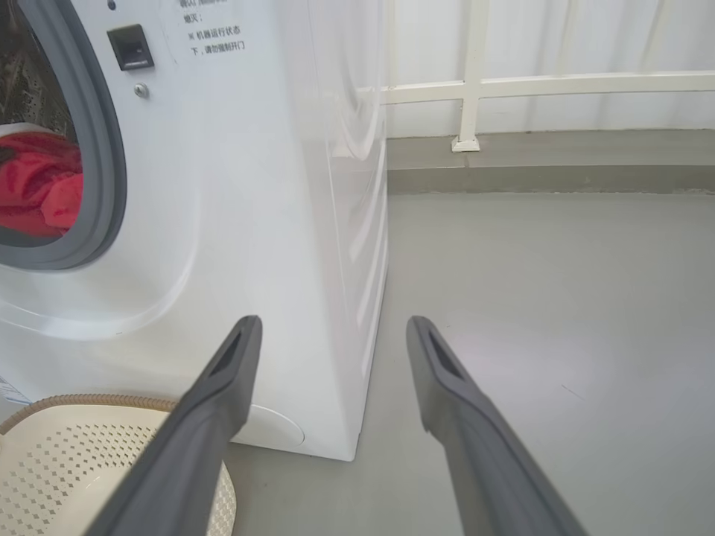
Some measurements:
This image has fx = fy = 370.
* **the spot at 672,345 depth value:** 23.7 in
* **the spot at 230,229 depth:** 9.8 in
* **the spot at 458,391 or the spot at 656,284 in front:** The spot at 458,391
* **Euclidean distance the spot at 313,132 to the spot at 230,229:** 3.4 in
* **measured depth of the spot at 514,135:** 47.2 in
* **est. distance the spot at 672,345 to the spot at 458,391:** 28.0 in
